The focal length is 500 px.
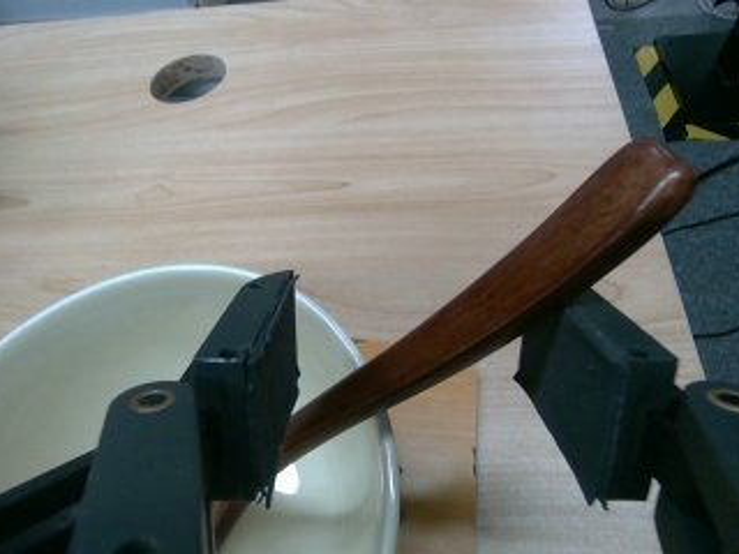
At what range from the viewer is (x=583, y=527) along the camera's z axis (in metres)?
0.154

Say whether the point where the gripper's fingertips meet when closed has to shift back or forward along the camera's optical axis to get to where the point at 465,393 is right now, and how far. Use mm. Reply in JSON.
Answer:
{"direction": "forward", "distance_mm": 66}

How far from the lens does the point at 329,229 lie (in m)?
0.232

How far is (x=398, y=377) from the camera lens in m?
0.087

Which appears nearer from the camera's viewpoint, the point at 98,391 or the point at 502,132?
the point at 98,391

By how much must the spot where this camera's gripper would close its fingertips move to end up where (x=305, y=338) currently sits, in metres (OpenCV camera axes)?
(-0.025, 0.009, 0.017)

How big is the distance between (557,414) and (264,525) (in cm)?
12.0

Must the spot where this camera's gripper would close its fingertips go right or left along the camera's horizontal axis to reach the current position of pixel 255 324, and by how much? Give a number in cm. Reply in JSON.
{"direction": "left", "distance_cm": 2.7}

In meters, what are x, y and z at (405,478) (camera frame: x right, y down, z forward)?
(0.012, 0.067, 0.167)

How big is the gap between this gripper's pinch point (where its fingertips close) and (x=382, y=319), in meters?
0.091

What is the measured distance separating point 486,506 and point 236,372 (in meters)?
0.121

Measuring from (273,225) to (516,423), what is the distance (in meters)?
0.138

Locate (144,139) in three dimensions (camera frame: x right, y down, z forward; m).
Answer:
(-0.129, -0.079, 0.286)

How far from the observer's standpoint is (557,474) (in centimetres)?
16.3

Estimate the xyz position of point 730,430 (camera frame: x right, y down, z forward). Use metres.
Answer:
(0.044, 0.019, 0.061)

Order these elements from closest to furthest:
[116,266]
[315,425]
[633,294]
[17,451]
[315,425] < [17,451] < [633,294] < [116,266]

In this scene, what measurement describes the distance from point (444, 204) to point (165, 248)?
0.134 m

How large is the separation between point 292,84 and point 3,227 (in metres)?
0.175

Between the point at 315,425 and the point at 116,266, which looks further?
the point at 116,266

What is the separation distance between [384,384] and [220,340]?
0.096 ft

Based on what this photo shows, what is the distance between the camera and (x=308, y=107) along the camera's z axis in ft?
0.930

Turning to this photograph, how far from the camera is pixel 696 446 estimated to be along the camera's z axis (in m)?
0.062

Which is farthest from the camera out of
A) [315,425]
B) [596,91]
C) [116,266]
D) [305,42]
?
[305,42]

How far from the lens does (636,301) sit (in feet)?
0.635

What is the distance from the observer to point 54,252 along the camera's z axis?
246 millimetres

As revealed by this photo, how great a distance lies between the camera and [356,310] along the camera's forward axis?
0.678 ft
